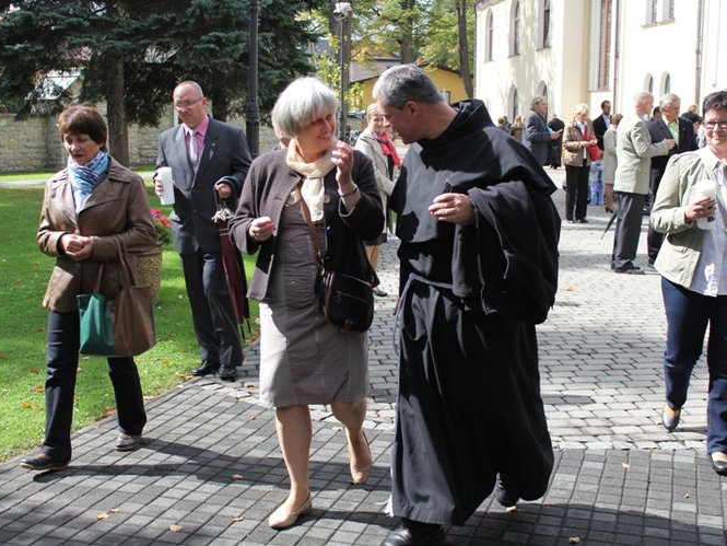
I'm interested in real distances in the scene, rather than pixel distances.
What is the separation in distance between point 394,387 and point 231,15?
654 inches

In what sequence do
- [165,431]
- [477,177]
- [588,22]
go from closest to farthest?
[477,177], [165,431], [588,22]

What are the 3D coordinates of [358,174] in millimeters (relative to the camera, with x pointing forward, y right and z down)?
(4383, -26, -465)

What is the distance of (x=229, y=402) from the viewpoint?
21.0ft

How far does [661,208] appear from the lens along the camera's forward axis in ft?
17.7

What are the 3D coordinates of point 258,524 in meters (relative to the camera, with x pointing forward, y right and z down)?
(4.36, -0.49, 1.18)

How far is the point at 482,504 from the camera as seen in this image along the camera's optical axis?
4564mm

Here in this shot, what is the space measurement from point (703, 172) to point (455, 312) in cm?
210

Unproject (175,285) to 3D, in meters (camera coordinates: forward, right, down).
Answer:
(11.16, -2.26, 0.14)

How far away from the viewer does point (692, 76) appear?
27366 millimetres

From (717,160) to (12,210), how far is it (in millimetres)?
17615

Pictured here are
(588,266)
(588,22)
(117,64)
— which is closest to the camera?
(588,266)

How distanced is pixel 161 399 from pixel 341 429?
1.45m

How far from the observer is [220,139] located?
682cm

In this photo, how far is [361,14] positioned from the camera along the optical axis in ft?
191

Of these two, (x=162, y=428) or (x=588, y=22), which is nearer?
(x=162, y=428)

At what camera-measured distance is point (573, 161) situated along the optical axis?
1633 centimetres

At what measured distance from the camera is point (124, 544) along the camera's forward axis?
163 inches

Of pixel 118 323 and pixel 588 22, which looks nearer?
pixel 118 323

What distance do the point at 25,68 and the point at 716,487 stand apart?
71.3 feet

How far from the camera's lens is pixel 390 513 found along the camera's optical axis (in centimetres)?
410

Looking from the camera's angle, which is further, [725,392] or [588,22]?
[588,22]

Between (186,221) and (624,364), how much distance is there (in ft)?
11.9
